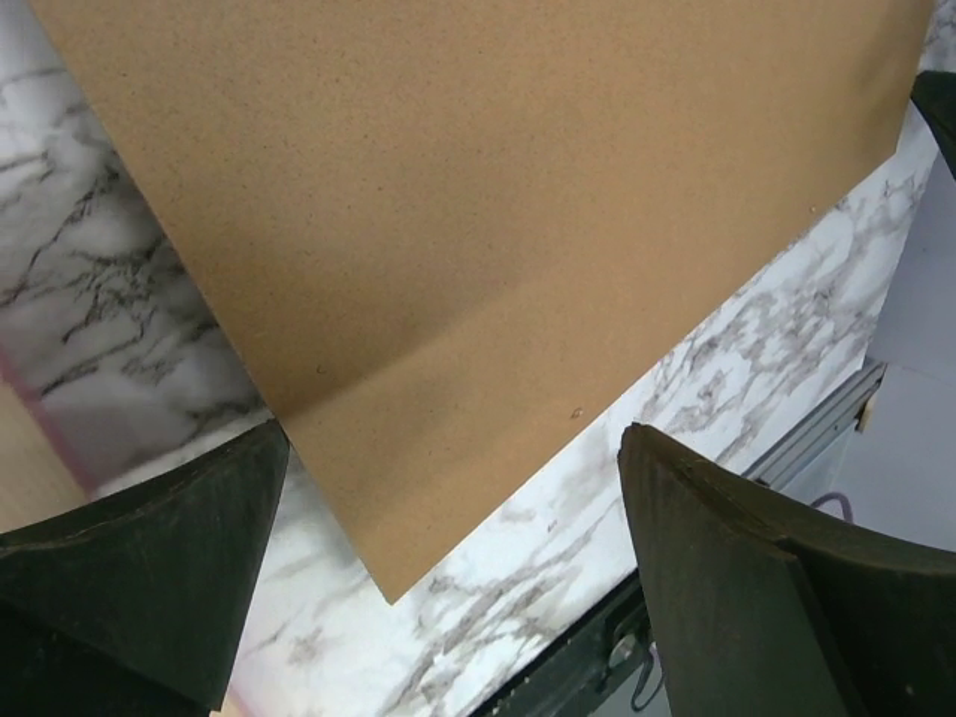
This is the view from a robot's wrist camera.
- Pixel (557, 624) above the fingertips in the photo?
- nope
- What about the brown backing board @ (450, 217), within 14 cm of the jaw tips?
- yep
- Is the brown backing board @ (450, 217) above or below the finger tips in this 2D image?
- above
